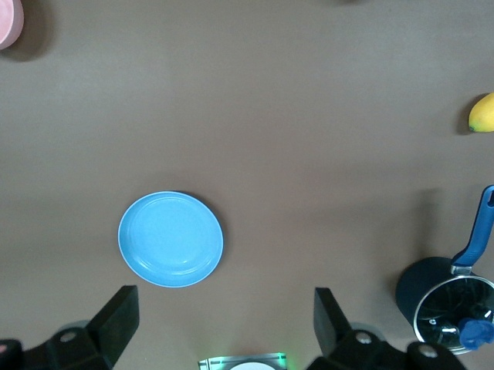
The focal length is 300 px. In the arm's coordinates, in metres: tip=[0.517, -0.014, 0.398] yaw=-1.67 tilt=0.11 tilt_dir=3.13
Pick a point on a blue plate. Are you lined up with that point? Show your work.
Blue plate: pixel (170, 235)
Spot straight below the gripper: (238, 169)
Gap right in the image ≈ -0.134 m
Gap up in the image ≈ -0.128 m
Image right, in the arm's axes = (cos(yaw), sin(yaw)) = (cos(-1.67), sin(-1.67)) = (-0.099, -0.995)
Image up, in the arm's axes = (-sin(yaw), cos(yaw)) = (0.995, -0.099)
Move = gap right × image right + gap up × image up = -0.134 × (-0.099, -0.995) + (-0.128) × (0.995, -0.099) = (-0.114, 0.146) m
New position = tip + move = (0.517, -0.014) + (-0.114, 0.146) = (0.403, 0.132) m
Distance to move = √((-0.114)² + 0.146²) = 0.185 m
Lined up (within 0.02 m)? 0.185 ≥ 0.02, so no
